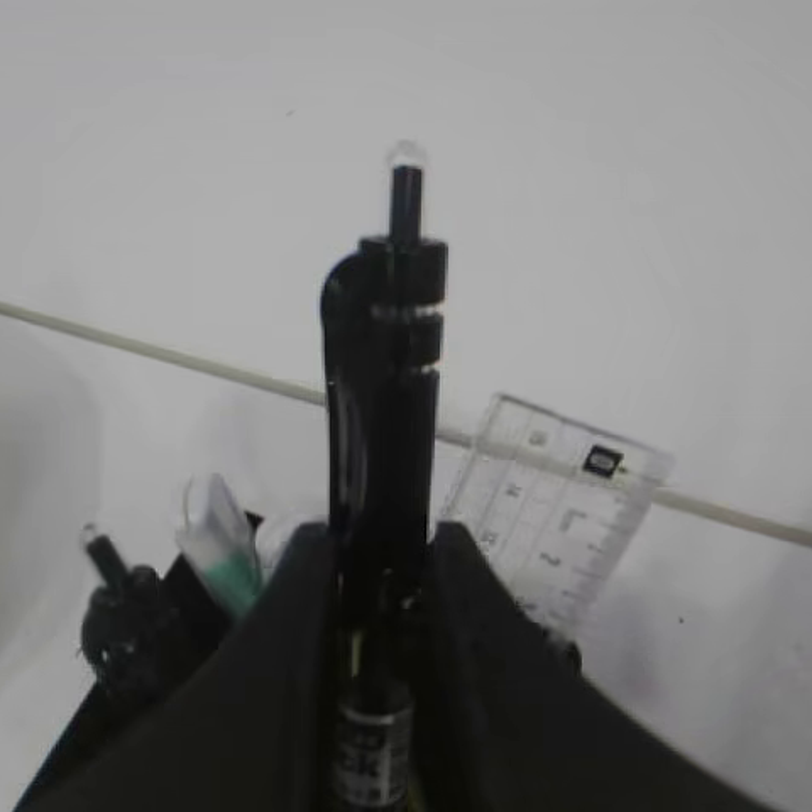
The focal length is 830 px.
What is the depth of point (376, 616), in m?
0.12
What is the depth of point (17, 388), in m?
0.31
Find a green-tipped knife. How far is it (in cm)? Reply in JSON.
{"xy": [220, 543], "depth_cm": 14.5}
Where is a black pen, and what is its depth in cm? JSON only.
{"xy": [383, 373], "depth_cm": 10.8}
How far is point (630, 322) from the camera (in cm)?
31.3
